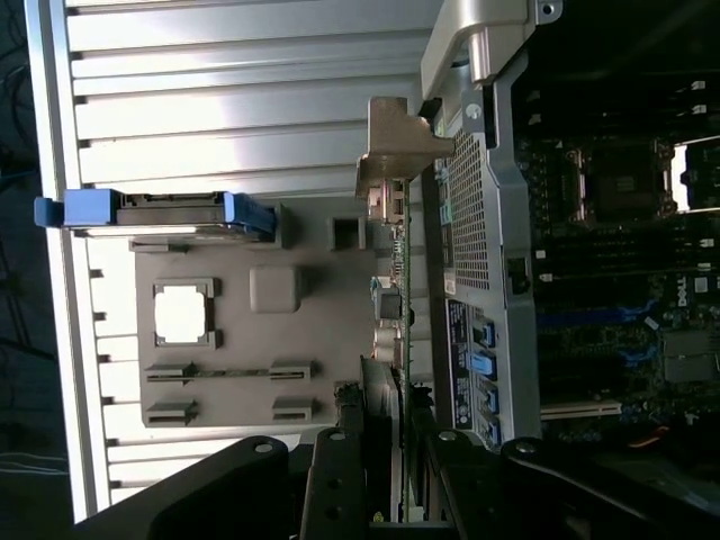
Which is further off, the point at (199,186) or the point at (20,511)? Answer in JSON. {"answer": "point at (20,511)"}
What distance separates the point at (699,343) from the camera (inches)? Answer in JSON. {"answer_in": 15}
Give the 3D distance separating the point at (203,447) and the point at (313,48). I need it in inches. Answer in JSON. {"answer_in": 15}
